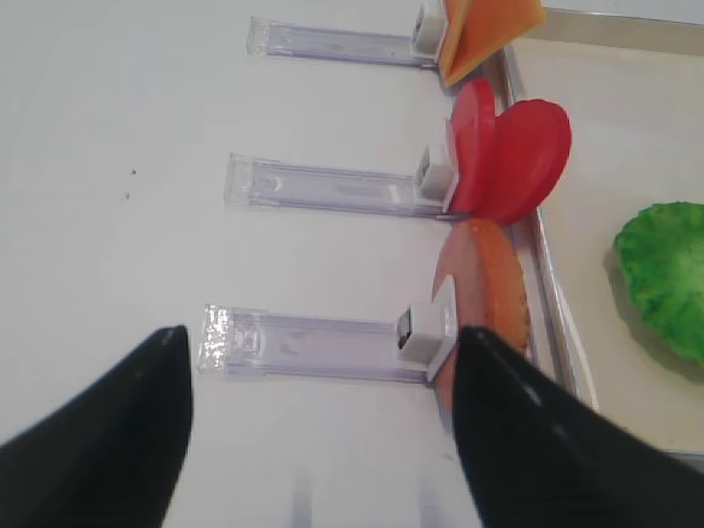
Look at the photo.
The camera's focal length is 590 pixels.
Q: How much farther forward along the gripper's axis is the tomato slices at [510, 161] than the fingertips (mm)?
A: around 233 mm
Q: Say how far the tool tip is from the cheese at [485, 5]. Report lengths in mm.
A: around 395 mm
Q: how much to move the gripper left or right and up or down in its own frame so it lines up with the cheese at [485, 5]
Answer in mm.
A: right: 127 mm, up: 52 mm
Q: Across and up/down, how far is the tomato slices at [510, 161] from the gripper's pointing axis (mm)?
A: right: 114 mm, down: 30 mm
